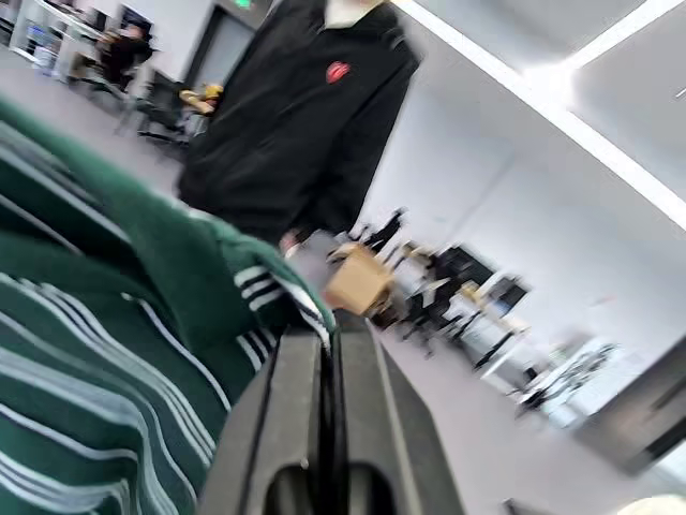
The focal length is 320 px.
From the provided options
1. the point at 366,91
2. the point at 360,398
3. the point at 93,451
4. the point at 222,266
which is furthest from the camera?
the point at 366,91

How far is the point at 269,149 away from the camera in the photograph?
772 mm

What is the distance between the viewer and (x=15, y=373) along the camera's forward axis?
12.3cm

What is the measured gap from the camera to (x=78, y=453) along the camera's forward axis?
128 mm

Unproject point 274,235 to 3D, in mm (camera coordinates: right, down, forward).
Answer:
(-163, -105, 812)

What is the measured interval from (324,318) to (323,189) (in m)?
0.771

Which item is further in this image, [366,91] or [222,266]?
[366,91]

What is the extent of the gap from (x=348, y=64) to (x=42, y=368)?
0.824 m

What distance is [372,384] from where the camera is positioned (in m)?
0.066

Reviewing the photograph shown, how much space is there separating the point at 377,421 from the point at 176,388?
0.280ft

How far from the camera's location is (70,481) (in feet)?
0.421

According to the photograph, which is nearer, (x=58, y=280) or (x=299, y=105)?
(x=58, y=280)

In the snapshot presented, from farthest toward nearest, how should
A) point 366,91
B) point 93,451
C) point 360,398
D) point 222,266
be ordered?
point 366,91 > point 93,451 > point 222,266 > point 360,398

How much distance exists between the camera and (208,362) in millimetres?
108

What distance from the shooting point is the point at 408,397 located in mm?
65

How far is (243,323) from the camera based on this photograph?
9.8 cm

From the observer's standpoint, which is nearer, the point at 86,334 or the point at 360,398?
the point at 360,398

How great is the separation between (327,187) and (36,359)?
2.422 feet

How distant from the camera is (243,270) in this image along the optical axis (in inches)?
3.35

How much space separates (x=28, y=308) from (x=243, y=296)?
0.094 meters

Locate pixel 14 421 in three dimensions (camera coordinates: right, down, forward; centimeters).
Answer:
(-12.8, 5.6, 12.5)

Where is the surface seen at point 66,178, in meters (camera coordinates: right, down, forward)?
(-0.086, -0.031, 0.102)
